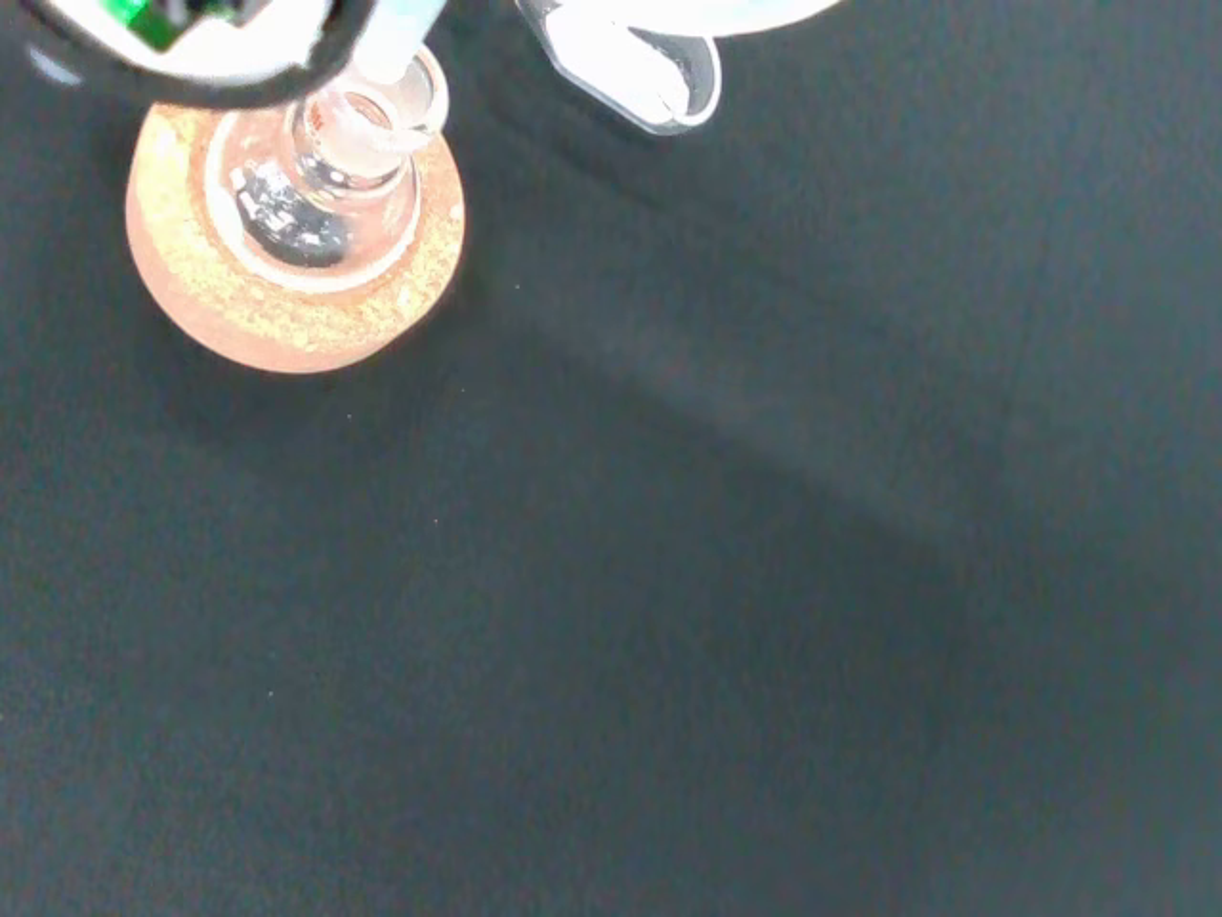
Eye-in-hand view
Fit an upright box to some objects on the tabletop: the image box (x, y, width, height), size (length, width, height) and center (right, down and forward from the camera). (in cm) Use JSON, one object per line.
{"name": "round cork stand", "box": [126, 105, 338, 268], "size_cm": [7.6, 5.7, 3.0], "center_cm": [-7.8, -5.0, 29.1]}

